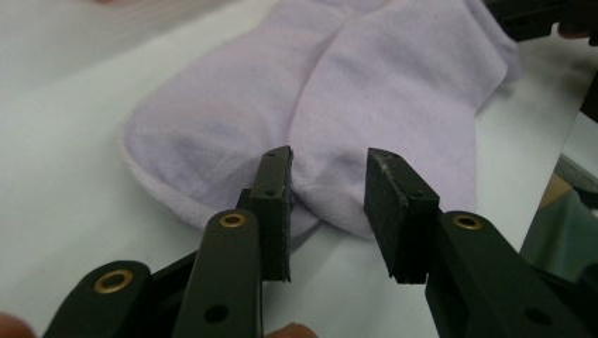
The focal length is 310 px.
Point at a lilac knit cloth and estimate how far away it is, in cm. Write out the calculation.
Pixel: (354, 75)
Endpoints: (131, 118), (473, 118)
Size in pixels = 473 − 131 = 342 px
Real size ≈ 15.1 cm
Distance from the camera = focal length × real size / size in pixels = 310 × 15.1 / 342 = 13.7 cm
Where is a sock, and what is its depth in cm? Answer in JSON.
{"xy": [418, 59], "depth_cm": 14.6}
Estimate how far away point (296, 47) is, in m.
0.148
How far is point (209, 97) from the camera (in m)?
0.113
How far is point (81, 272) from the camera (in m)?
0.094
